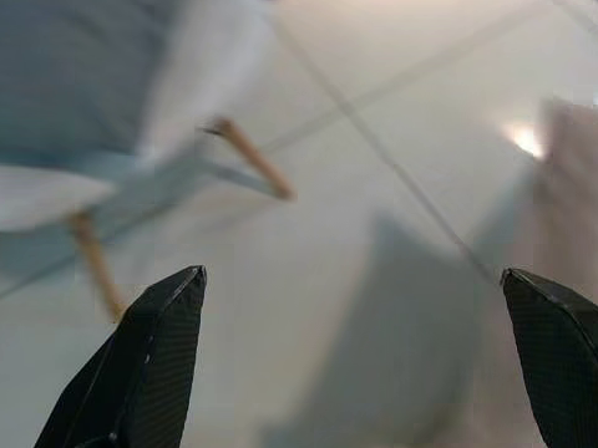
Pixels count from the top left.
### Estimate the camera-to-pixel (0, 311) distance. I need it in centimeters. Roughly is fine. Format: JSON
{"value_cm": 91}

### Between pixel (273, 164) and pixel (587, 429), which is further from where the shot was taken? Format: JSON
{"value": "pixel (273, 164)"}

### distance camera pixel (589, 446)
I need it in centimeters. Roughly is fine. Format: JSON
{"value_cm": 8}

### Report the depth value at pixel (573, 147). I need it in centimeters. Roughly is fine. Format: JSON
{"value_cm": 44}

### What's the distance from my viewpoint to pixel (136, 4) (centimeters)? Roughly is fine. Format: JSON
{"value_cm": 46}

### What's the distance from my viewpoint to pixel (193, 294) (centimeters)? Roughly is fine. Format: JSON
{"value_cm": 11}

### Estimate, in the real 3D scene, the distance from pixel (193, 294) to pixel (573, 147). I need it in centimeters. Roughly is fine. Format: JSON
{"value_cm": 44}

